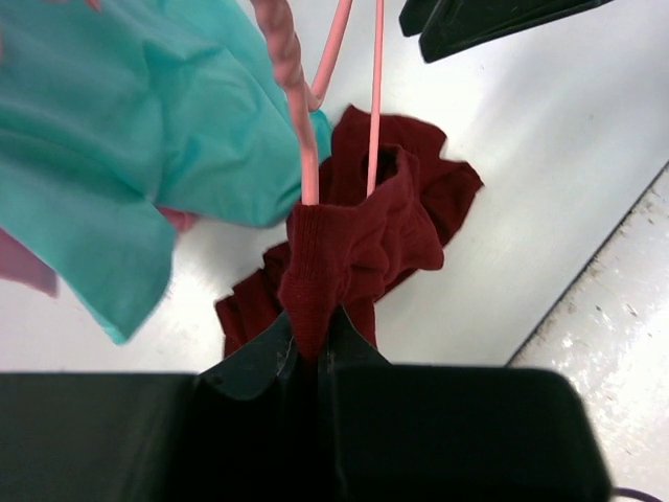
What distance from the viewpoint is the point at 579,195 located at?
440mm

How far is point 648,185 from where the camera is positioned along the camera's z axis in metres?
0.44

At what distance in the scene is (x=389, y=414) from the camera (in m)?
0.03

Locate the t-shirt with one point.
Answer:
(366, 235)

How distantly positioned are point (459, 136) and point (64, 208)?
0.39 m

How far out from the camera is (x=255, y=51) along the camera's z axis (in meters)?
0.46

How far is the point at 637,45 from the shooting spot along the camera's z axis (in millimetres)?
452

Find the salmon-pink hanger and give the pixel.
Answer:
[373,105]

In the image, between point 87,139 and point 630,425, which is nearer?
point 87,139

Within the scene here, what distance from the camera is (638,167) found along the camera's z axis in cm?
44.0

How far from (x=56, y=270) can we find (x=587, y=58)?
547 mm

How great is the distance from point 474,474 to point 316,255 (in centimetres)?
7.6

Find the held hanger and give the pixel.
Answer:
(307, 167)

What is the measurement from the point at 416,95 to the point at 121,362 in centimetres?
44.4

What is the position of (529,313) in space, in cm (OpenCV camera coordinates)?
(21.1, 5.9, 43.1)

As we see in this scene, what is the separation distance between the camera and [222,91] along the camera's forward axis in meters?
0.44

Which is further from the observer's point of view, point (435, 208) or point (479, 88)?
point (479, 88)

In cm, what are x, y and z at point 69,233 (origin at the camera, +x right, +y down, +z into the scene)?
(-14.2, -1.3, 22.0)

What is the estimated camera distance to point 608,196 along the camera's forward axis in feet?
1.44

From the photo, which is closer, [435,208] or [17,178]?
[17,178]
